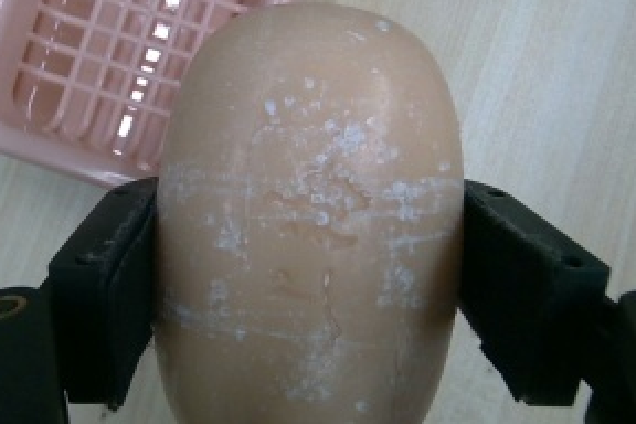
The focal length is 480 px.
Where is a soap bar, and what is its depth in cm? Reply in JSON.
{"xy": [310, 193], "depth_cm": 7.3}
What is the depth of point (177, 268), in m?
0.079
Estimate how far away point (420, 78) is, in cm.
8.0
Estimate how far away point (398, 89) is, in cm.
7.6
